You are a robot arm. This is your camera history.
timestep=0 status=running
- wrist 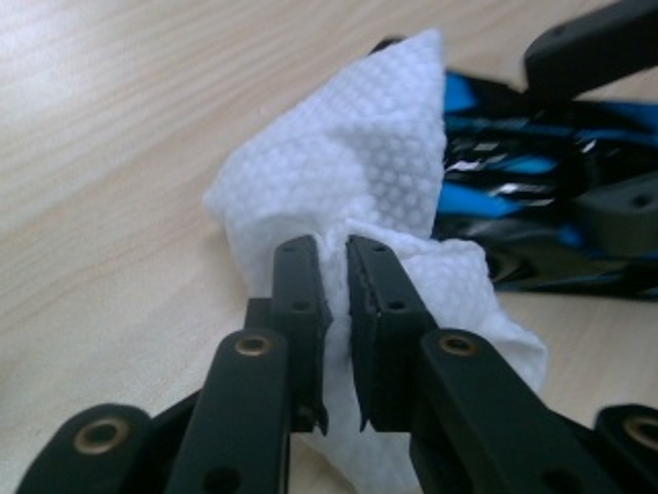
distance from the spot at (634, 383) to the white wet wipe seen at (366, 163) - 102 millimeters
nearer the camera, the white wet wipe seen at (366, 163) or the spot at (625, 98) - the white wet wipe seen at (366, 163)
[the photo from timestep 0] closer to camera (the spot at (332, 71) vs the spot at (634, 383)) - the spot at (634, 383)
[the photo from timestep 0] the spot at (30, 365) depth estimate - 99 millimeters
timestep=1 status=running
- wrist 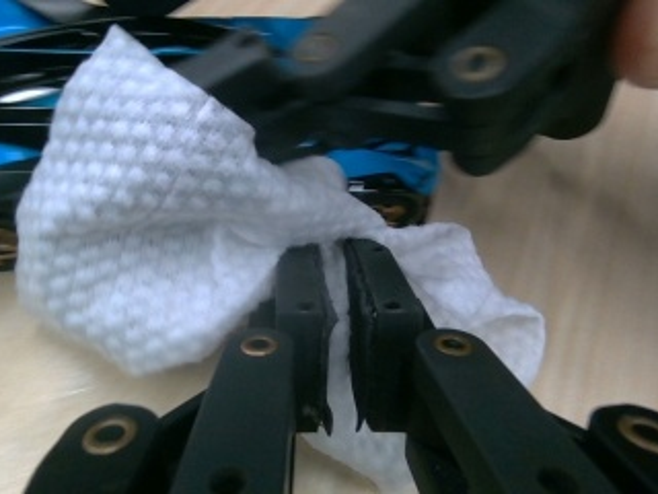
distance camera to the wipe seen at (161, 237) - 72 millimeters
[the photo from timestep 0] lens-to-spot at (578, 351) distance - 134 millimeters
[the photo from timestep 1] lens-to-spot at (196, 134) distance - 60 millimeters
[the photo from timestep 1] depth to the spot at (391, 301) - 69 millimeters
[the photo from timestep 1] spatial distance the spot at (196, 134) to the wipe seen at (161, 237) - 20 millimeters
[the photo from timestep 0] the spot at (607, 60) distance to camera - 135 millimeters
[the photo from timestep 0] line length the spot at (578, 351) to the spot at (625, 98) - 131 millimeters
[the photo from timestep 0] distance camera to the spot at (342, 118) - 99 millimeters
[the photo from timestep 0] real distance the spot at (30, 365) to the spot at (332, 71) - 142 millimeters
